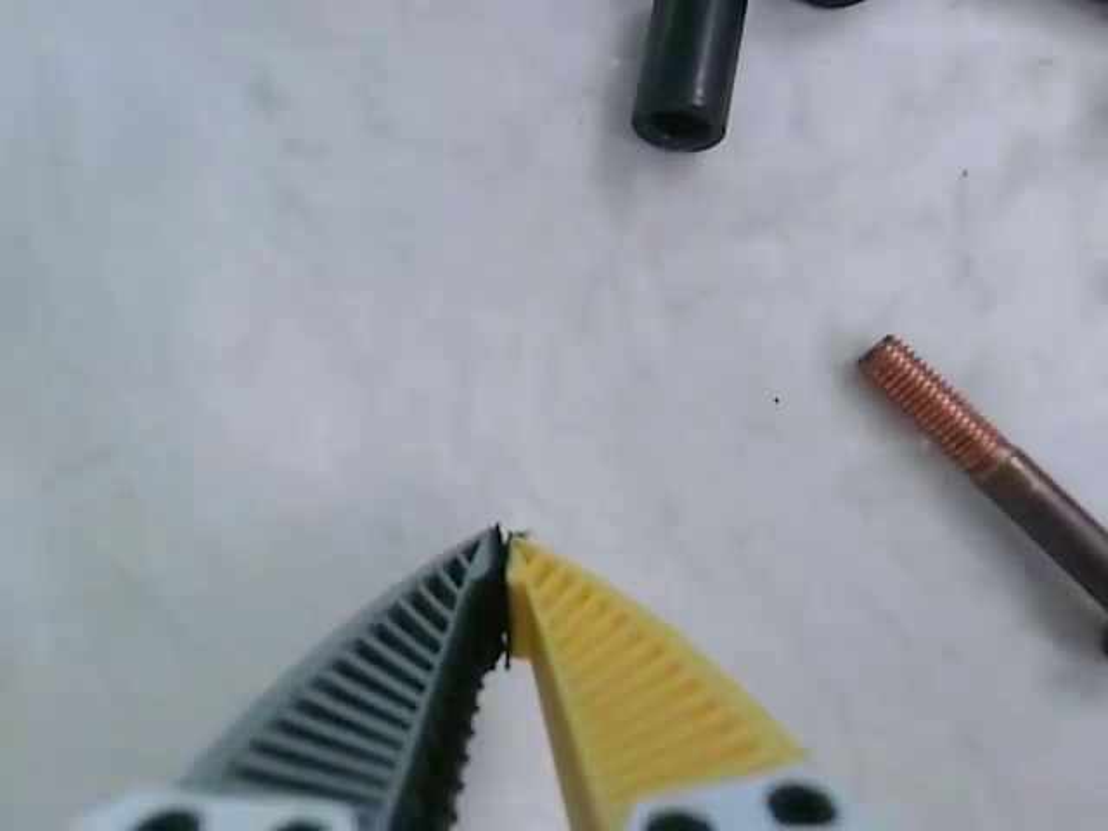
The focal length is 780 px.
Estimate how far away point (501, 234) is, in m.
0.16
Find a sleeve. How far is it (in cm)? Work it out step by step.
Location: (691, 70)
Edge pixels: (642, 64), (732, 79)
Size in the image = √((732 - 642)² + (79 - 64)²) = 91 px
True size ≈ 1.7 cm
Distance from the camera = focal length · true size / size in the image = 780 · 1.7 / 91 = 14.6 cm
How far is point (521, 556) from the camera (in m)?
0.12
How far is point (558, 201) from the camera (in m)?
0.16
